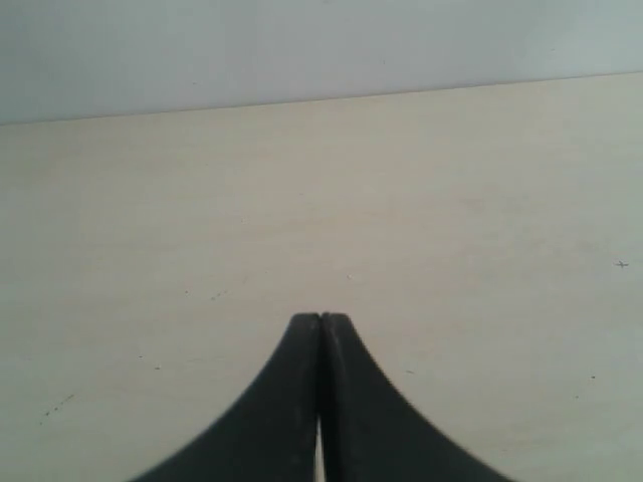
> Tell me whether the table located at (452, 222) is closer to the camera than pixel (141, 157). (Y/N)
Y.
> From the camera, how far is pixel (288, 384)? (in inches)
Roughly 3.3 in.
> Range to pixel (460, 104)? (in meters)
Looks like 0.659 m.
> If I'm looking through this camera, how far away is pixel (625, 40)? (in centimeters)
71.3 cm, roughly.
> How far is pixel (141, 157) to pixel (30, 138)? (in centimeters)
Around 15.7 cm, point to point.
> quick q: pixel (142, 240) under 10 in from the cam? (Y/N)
N.
